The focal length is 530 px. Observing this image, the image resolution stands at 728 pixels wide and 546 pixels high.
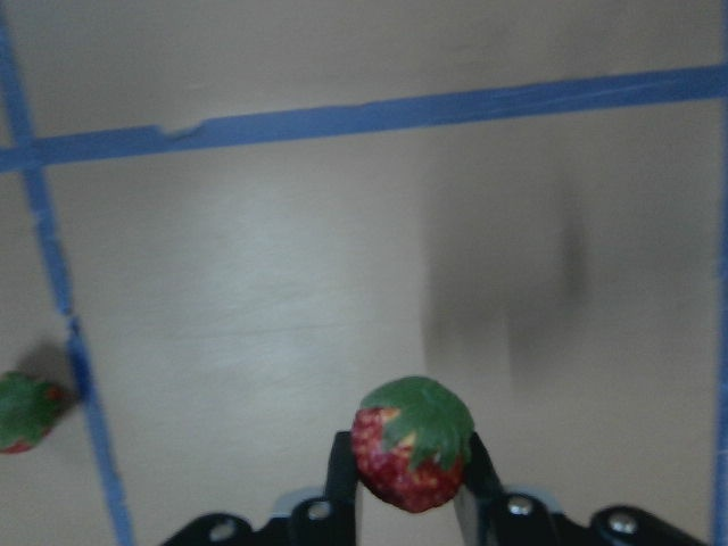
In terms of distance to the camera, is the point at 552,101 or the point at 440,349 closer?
the point at 552,101

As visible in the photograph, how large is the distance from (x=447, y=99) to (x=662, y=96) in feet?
0.219

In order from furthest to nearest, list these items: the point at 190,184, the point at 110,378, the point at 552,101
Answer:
the point at 110,378
the point at 190,184
the point at 552,101

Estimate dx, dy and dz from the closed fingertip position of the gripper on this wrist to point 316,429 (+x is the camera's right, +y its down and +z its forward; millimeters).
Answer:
(-32, 3, 49)

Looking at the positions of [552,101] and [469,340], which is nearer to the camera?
[552,101]

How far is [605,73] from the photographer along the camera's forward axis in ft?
0.543

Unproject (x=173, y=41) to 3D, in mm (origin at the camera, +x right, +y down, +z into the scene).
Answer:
(-65, -79, 179)

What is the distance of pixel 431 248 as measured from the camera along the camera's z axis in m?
0.186

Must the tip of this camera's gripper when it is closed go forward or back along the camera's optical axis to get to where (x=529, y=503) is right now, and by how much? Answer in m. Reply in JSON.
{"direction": "back", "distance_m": 0.047}

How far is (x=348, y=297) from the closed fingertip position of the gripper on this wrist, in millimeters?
63

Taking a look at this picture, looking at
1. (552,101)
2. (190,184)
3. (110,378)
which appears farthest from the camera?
(110,378)

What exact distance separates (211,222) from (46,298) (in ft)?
0.256

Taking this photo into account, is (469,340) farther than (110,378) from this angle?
No

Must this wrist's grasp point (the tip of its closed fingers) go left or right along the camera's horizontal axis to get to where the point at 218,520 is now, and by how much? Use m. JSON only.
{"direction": "left", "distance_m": 0.042}

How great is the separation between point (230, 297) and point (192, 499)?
9.4 cm

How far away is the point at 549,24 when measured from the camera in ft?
0.539

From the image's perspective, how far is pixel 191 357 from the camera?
8.19 inches

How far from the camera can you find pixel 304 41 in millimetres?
174

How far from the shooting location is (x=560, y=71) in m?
0.167

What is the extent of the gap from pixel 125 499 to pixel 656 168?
0.246 meters

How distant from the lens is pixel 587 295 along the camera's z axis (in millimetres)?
183

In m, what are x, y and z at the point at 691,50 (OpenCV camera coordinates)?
(0.100, -0.069, 0.161)

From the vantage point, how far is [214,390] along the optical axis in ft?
0.691

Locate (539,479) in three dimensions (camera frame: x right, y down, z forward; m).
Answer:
(0.067, 0.078, 0.202)

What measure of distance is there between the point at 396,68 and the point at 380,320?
3.42 inches

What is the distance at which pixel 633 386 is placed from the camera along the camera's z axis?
0.189m

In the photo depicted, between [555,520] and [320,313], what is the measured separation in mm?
108
